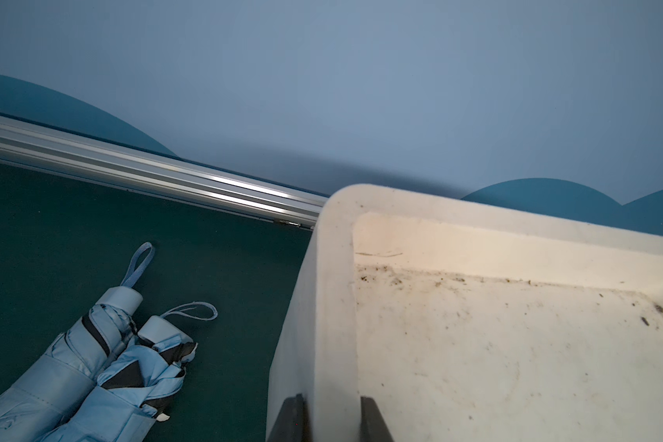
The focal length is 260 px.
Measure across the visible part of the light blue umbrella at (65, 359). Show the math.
True size ≈ 5.9 cm
Endpoints: (50, 344), (94, 386)
Size in pixels = √((94 − 50)² + (386 − 344)²) = 61 px
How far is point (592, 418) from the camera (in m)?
0.13
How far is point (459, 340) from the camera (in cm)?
13.8
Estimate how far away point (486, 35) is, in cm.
23.4
